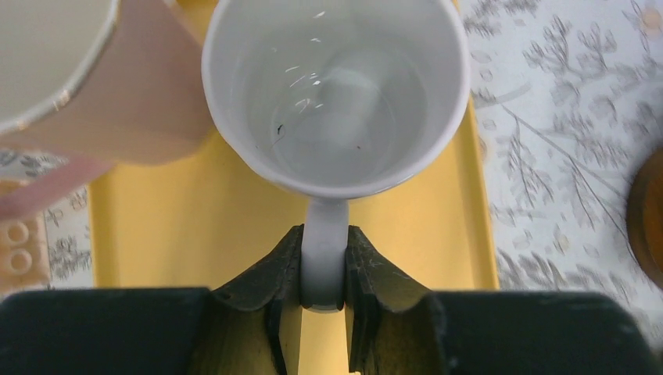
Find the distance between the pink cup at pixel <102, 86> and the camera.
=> about 9.6 cm
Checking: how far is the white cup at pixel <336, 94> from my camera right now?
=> about 14.1 cm
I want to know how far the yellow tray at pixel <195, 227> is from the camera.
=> about 19.8 cm
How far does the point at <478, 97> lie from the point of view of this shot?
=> about 19.8 cm
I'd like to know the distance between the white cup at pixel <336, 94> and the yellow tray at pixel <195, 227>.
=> about 11.8 cm
